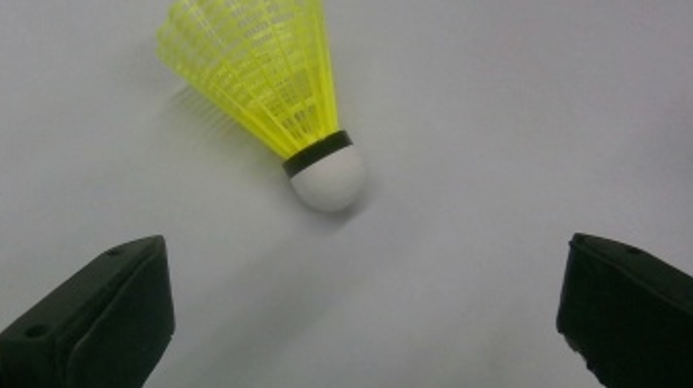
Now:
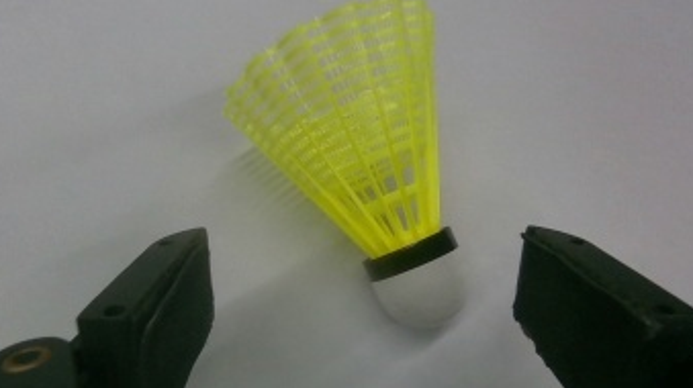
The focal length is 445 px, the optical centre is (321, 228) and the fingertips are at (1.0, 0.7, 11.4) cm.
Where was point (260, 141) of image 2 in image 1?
[189, 75]
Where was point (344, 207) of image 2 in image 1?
[261, 121]
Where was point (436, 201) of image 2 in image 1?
[332, 109]
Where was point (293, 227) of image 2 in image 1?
[226, 148]
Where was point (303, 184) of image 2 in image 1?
[227, 107]
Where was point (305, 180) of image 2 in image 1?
[228, 103]
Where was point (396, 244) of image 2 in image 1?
[303, 145]
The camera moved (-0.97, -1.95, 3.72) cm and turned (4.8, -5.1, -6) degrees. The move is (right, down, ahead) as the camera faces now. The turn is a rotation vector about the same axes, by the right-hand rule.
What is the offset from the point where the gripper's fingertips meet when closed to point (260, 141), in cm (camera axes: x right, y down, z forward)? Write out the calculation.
Match in image 1: (189, 75)
Lens distortion: small
With the camera's turn undone = (189, 75) rotated by (-4.8, 5.1, 6) degrees = (248, 108)
Shift in y = 108 - 141 = -33 px
Pixels from centre = 108 - 228 = -120 px
Depth = (focal length * move down - pixels from centre * move ahead) / shift = (445 * (-1.95) - (-120) * 3.72) / (-33) = (-867.75 - (-446.4)) / (-33) = -421.35 / (-33) = 12.8 cm
Right of the camera = (x - centre x) * depth / focal length = (260 - 321) * 12.8 / 445 = -1.8 cm
Down from the camera = (y - centre y) * depth / focal length = (141 - 228) * 12.8 / 445 = -2.5 cm
Offset = (right, down, depth) - fingertips = (-1.8, -2.5, 12.8) - (1.0, 0.7, 11.4) = (-2.8, -3.2, 1.4) cm
Between the fingers? no
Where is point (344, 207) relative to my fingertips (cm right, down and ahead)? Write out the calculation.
Match in image 1: (261, 121)
Lens distortion: small
With the camera's turn undone = (261, 121) rotated by (-4.8, 5.1, 6) degrees = (311, 157)
Shift in y = 157 - 207 = -50 px
Pixels from centre = 157 - 228 = -71 px
Depth = (focal length * move down - pixels from centre * move ahead) / shift = (445 * (-1.95) - (-71) * 3.72) / (-50) = (-867.75 - (-264.12)) / (-50) = -603.63 / (-50) = 12.1 cm
Right of the camera = (x - centre x) * depth / focal length = (344 - 321) * 12.1 / 445 = 0.6 cm
Down from the camera = (y - centre y) * depth / focal length = (207 - 228) * 12.1 / 445 = -0.6 cm
Offset = (right, down, depth) - fingertips = (0.6, -0.6, 12.1) - (1.0, 0.7, 11.4) = (-0.4, -1.3, 0.7) cm
Between the fingers? maybe
